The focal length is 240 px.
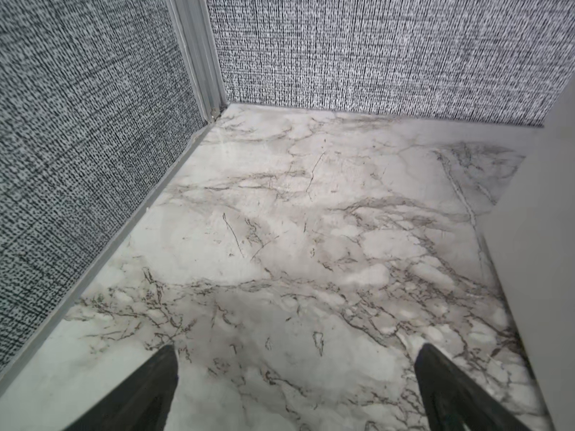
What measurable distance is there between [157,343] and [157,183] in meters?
0.26

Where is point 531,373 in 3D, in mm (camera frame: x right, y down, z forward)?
(168, 102, 157)

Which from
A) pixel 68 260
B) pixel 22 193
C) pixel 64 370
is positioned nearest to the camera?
pixel 64 370

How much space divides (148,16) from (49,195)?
0.841ft

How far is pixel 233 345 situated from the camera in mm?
180

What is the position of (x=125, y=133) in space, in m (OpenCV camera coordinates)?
(-0.212, -0.101, 0.326)

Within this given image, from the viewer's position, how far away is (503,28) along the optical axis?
0.33m

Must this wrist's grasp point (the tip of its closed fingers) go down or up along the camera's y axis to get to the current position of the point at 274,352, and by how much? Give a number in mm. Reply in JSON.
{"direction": "down", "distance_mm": 41}

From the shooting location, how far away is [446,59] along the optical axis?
0.37 meters

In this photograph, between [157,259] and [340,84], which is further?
[340,84]

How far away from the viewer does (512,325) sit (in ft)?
0.58

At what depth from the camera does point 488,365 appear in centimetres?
16.2

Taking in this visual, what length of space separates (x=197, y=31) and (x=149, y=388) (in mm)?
479

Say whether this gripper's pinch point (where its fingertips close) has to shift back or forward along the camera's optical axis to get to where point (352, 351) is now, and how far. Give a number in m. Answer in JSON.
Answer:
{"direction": "forward", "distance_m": 0.080}

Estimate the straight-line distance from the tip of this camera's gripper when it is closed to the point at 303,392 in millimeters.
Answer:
88

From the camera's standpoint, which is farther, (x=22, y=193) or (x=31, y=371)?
(x=22, y=193)

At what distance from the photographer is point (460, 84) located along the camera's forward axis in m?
0.38

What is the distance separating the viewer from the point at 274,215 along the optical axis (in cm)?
26.1

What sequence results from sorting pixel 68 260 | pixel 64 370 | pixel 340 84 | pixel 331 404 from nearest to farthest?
pixel 331 404 < pixel 64 370 < pixel 68 260 < pixel 340 84

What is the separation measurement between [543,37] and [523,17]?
42 millimetres

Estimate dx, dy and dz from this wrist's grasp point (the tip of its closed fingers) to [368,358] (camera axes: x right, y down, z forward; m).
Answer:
(0.056, 0.043, 0.076)

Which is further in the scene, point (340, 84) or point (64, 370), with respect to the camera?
point (340, 84)

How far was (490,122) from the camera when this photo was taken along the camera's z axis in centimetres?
39.8

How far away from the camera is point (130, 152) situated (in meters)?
0.34

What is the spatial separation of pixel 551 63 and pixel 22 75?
626 mm

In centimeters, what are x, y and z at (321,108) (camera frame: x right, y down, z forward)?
(6.5, -18.5, 45.0)

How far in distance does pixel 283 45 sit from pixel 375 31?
0.476 feet
